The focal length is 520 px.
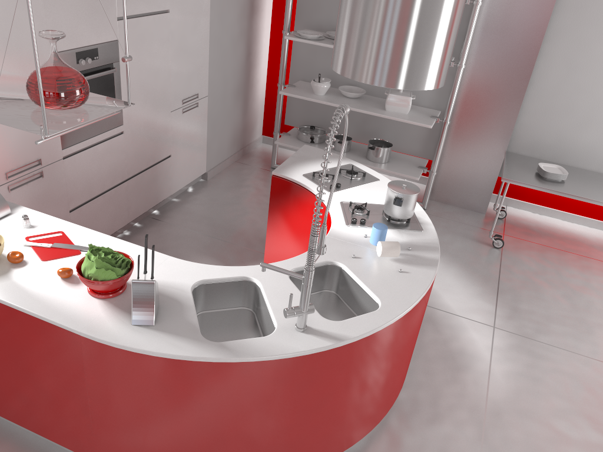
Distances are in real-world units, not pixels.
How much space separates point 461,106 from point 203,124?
244cm

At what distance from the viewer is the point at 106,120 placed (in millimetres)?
3616

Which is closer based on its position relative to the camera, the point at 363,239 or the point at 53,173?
the point at 363,239

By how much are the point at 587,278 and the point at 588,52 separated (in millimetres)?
1915

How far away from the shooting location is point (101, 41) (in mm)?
3357

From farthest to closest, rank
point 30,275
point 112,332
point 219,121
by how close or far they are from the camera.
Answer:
point 219,121, point 30,275, point 112,332

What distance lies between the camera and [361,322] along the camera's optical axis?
7.33ft

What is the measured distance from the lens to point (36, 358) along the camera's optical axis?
2195 mm

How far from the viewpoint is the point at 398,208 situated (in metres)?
2.98

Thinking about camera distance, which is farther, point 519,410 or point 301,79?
point 301,79

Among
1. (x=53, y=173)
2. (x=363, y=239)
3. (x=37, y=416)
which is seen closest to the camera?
(x=37, y=416)

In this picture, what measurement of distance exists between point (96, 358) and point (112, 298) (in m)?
0.26

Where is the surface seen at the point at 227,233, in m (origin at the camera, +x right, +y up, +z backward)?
(-0.62, -0.07, -4.41)

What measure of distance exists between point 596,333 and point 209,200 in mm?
3357

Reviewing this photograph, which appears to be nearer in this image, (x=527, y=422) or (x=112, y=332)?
(x=112, y=332)

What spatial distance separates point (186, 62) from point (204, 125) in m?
0.71

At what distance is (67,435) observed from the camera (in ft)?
7.82

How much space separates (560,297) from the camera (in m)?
4.15

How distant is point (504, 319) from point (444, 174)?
6.18 feet

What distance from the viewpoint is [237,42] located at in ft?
16.6

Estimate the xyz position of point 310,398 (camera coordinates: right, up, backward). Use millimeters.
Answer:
(39, -728, -2209)

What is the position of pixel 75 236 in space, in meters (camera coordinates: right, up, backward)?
(-1.11, -0.05, -2.55)

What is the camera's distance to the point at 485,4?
14.7ft
